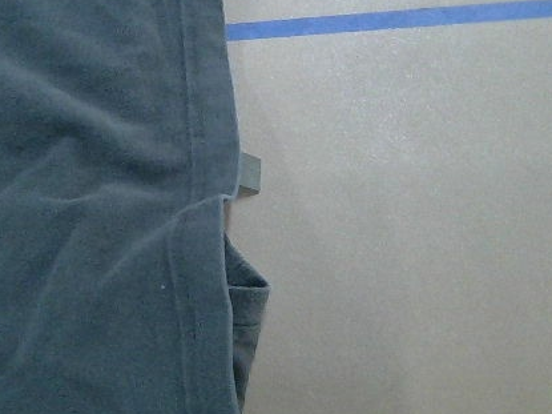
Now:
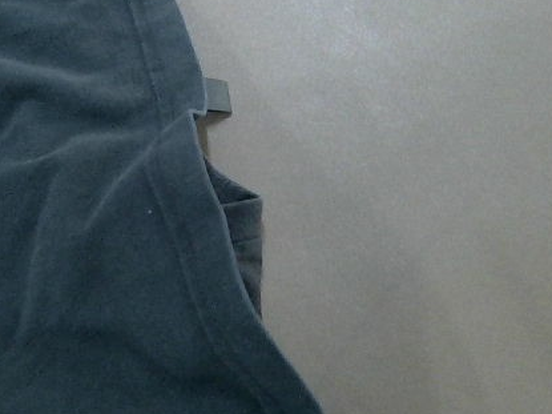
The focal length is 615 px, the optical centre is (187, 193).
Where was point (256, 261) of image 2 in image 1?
[250, 346]
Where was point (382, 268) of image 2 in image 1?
[368, 380]
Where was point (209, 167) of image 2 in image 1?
[227, 245]
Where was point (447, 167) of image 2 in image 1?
[451, 296]
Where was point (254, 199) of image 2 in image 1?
[263, 287]
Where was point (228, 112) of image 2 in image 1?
[255, 190]
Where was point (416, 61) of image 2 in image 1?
[445, 185]
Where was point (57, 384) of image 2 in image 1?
out of view
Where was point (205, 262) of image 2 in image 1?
[204, 351]
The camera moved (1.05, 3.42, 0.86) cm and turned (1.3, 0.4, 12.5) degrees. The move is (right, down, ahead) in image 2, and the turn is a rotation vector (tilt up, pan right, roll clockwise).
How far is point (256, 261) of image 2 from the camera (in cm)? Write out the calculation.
Match in image 1: (250, 346)
Lens distortion: small
With the camera's turn undone = (250, 346) rotated by (-1.3, -0.4, -12.5) degrees = (279, 344)
Shift in y = 344 - 261 = 83 px
Pixels from centre = 344 - 193 = 151 px
Depth = (focal length * move down - pixels from centre * move ahead) / shift = (615 * 3.42 - 151 * 0.86) / 83 = (2103.3 - 129.86) / 83 = 1973.44 / 83 = 23.8 cm
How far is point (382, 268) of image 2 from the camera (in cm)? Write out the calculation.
Match in image 1: (368, 380)
Lens distortion: small
With the camera's turn undone = (368, 380) rotated by (-1.3, -0.4, -12.5) degrees = (402, 351)
Shift in y = 351 - 268 = 83 px
Pixels from centre = 351 - 193 = 158 px
Depth = (focal length * move down - pixels from centre * move ahead) / shift = (615 * 3.42 - 158 * 0.86) / 83 = (2103.3 - 135.88) / 83 = 1967.42 / 83 = 23.7 cm
